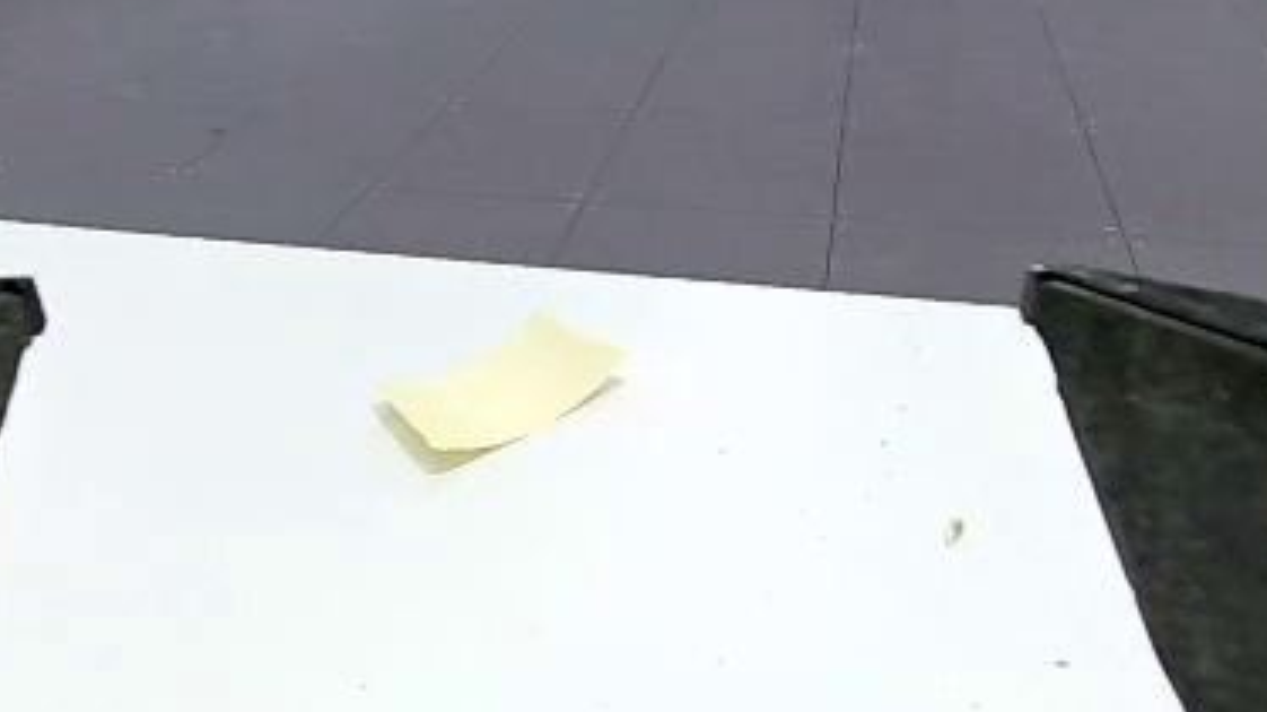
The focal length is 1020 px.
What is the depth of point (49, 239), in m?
0.57
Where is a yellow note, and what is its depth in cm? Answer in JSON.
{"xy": [547, 371], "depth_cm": 42.0}
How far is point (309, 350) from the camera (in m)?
0.45
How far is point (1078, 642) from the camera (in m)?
0.29
